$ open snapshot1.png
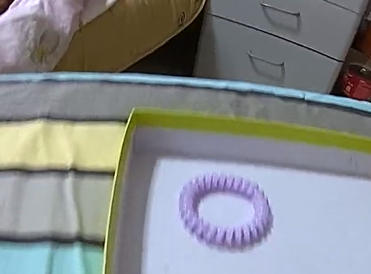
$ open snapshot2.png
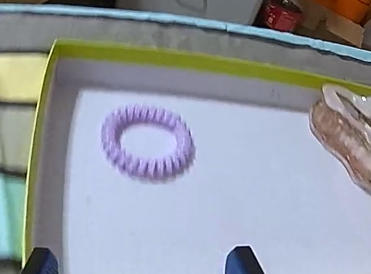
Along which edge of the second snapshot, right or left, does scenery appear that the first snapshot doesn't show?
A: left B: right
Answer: B
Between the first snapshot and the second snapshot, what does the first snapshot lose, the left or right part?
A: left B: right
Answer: B
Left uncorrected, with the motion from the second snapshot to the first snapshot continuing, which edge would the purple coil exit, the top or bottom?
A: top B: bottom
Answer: B
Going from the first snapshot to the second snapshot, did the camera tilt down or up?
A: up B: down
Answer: B
